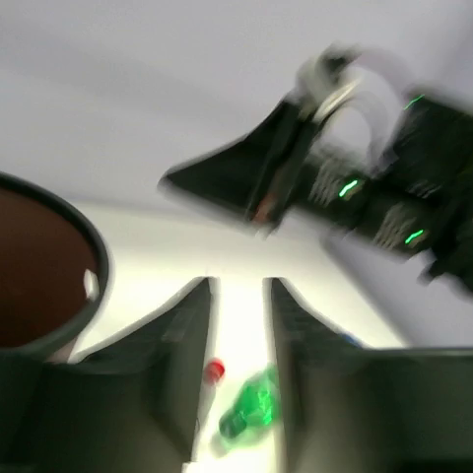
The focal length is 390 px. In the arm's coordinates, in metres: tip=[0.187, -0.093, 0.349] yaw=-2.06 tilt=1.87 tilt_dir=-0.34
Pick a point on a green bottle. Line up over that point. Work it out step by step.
Green bottle: pixel (254, 411)
Spot straight below the gripper: below the image
Gap right in the image ≈ 0.154 m
Gap up in the image ≈ 0.179 m
Image right, in the arm's axes = (cos(yaw), sin(yaw)) = (cos(-2.06), sin(-2.06)) = (-0.470, -0.883)
Image up, in the arm's axes = (-sin(yaw), cos(yaw)) = (0.883, -0.470)
Move = gap right * image right + gap up * image up = 0.154 * (-0.470, -0.883) + 0.179 * (0.883, -0.470) = (0.086, -0.220) m
New position = tip + move = (0.187, -0.093) + (0.086, -0.220) = (0.273, -0.313) m
Distance to move = sqrt(0.086^2 + (-0.220)^2) = 0.236 m
Lined up already (within 0.02 m)? 0.236 >= 0.02, so no
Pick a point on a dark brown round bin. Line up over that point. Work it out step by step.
Dark brown round bin: pixel (18, 251)
Spot straight below the gripper: below the image
Gap right in the image ≈ -0.138 m
Gap up in the image ≈ 0.154 m
Image right, in the arm's axes = (cos(yaw), sin(yaw)) = (cos(-2.06), sin(-2.06)) = (-0.470, -0.883)
Image up, in the arm's axes = (-sin(yaw), cos(yaw)) = (0.883, -0.470)
Move = gap right * image right + gap up * image up = -0.138 * (-0.470, -0.883) + 0.154 * (0.883, -0.470) = (0.201, 0.049) m
New position = tip + move = (0.187, -0.093) + (0.201, 0.049) = (0.388, -0.044) m
Distance to move = sqrt(0.201^2 + 0.049^2) = 0.207 m
Lined up already (within 0.02 m)? 0.207 >= 0.02, so no
